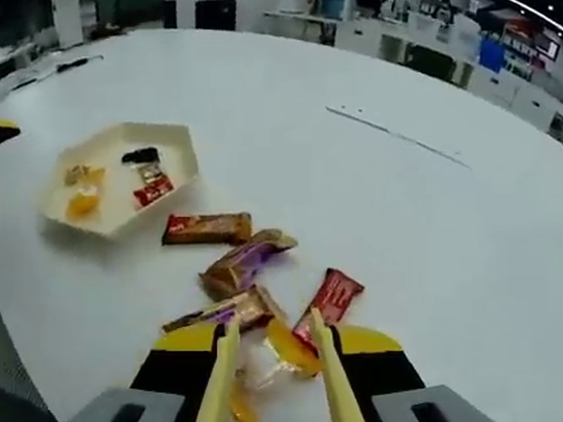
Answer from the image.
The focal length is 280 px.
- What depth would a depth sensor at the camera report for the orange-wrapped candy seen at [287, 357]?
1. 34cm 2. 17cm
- 2.
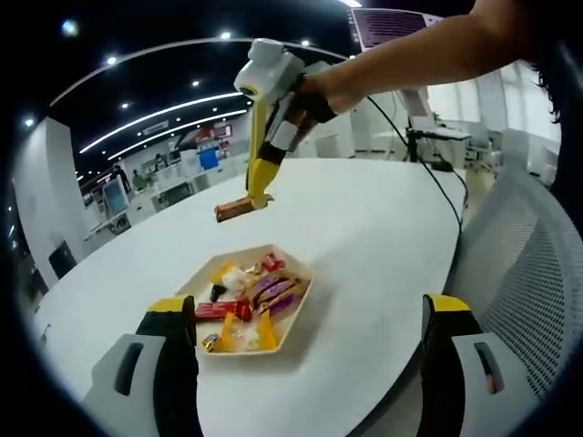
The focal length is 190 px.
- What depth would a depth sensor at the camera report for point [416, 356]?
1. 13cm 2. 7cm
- 1.
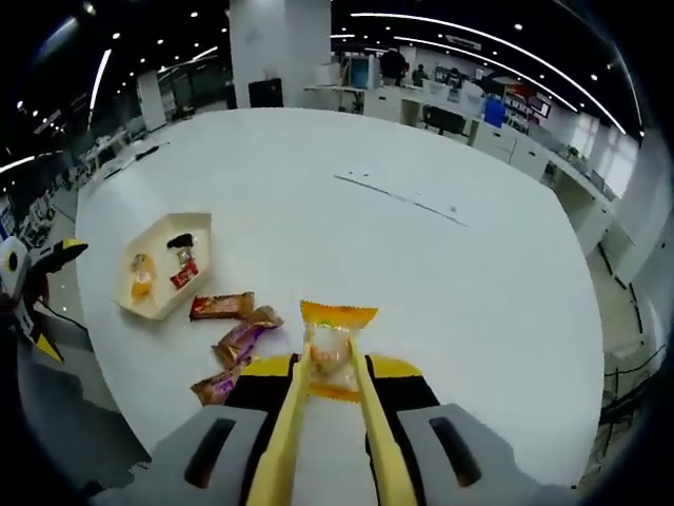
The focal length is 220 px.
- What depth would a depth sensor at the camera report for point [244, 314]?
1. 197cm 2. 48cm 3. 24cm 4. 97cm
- 3.
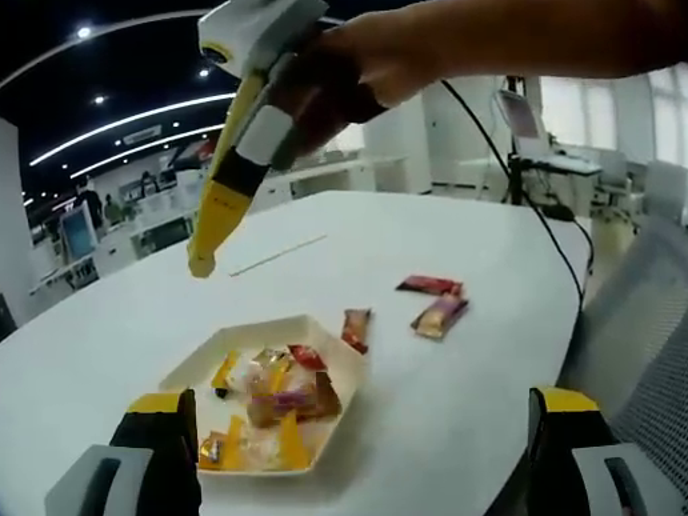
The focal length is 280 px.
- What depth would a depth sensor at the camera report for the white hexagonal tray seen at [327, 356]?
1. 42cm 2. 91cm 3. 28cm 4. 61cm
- 3.
